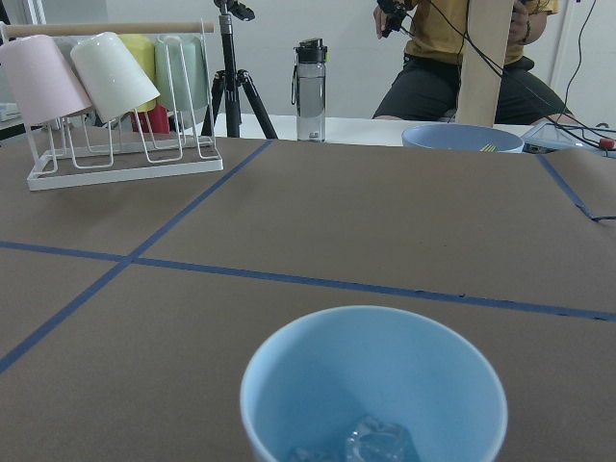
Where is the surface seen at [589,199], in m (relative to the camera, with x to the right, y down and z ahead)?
(0.307, -0.037, 0.488)

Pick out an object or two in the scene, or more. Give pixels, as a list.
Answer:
- cup (372, 385)

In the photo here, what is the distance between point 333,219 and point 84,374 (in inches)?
10.30

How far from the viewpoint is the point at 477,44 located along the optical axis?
1122 mm

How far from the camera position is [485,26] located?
3.612ft

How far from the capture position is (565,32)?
2166 millimetres

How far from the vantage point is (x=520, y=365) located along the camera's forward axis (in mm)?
261

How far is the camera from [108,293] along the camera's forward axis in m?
0.332

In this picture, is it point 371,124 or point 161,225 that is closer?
point 161,225

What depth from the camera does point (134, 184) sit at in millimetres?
541

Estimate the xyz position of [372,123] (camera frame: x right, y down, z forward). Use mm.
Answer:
(183, -312, 1272)

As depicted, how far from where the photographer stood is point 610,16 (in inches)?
82.81

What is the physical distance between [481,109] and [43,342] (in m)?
1.155

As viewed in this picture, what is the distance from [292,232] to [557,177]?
1.169 feet

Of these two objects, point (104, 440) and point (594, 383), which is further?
point (594, 383)

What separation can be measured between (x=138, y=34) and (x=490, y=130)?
60.2cm

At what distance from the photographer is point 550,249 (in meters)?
0.388
